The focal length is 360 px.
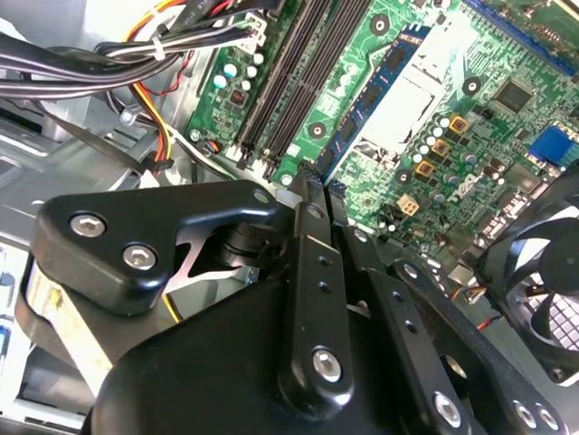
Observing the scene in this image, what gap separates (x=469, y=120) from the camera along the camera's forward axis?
0.808 feet

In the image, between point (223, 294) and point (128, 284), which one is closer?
point (128, 284)

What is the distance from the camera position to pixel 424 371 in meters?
0.071

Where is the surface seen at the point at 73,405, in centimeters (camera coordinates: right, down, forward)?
(-10.3, 9.1, 17.0)

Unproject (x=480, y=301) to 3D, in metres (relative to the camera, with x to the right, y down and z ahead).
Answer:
(0.143, 0.063, 0.264)

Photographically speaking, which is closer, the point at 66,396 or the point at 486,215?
the point at 66,396

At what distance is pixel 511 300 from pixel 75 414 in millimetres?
245

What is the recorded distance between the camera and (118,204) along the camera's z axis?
8.1 centimetres

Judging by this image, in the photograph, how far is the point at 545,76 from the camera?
23.1 cm

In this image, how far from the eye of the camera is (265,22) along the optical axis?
19.7 centimetres

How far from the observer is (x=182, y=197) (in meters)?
0.095

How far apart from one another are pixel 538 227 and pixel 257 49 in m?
0.202

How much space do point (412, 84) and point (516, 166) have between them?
0.343 feet

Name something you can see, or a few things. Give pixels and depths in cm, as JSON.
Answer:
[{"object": "silver processor socket", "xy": [407, 101], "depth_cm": 23.4}, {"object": "black fan", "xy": [543, 300], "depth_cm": 20.0}]

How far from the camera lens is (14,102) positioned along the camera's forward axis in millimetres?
241

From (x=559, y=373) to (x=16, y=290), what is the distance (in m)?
0.239

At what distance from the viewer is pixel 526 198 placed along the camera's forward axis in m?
0.270

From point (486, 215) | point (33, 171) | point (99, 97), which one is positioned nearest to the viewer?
point (33, 171)
